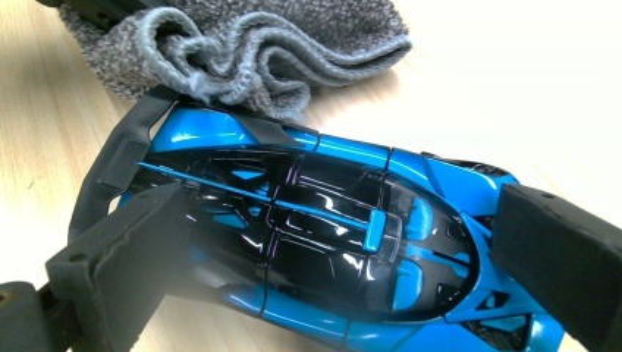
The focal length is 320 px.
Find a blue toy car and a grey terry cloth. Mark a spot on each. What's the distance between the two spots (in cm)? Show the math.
Blue toy car: at (339, 223), depth: about 7.9 cm
Grey terry cloth: at (238, 52), depth: about 11.1 cm
Gap across the image: about 6.4 cm
Depth gap = 11.1 - 7.9 = 3.2 cm
Total distance = sqrt(gap across the image^2 + depth gap^2) = sqrt(6.4^2 + 3.2^2) = 7.2 cm
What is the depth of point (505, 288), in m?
0.082
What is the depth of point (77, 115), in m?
0.150
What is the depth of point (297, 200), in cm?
8.3
